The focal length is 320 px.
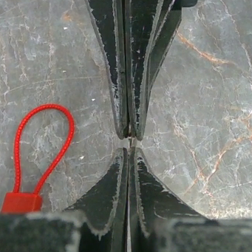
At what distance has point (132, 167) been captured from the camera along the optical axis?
0.116 metres

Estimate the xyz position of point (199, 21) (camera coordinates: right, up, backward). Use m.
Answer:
(0.099, 0.140, -0.421)

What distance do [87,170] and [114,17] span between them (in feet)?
0.746

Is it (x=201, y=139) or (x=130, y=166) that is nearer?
(x=130, y=166)

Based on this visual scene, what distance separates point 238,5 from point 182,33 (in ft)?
0.311

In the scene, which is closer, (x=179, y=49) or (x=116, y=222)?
(x=116, y=222)

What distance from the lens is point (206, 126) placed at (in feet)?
1.148

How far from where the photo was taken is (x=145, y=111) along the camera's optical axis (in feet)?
0.496

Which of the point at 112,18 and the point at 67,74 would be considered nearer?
the point at 112,18

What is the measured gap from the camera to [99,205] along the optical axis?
0.084m

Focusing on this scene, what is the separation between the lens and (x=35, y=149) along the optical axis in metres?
0.348

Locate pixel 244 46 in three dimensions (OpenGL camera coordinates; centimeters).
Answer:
(15.1, 10.1, -39.8)

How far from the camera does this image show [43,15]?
44.2 centimetres

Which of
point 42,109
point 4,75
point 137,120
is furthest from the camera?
point 4,75

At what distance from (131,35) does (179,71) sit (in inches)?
10.41

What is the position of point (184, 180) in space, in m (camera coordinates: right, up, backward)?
(0.060, -0.054, -0.324)

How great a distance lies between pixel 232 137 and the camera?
13.49 inches

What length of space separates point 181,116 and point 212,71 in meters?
0.076

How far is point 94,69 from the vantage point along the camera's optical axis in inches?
15.48

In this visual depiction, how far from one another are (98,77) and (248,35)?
203mm

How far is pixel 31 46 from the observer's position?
416 mm

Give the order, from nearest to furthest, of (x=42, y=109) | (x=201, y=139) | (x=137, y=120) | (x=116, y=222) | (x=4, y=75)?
(x=116, y=222), (x=137, y=120), (x=201, y=139), (x=42, y=109), (x=4, y=75)

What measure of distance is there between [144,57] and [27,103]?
0.271 m
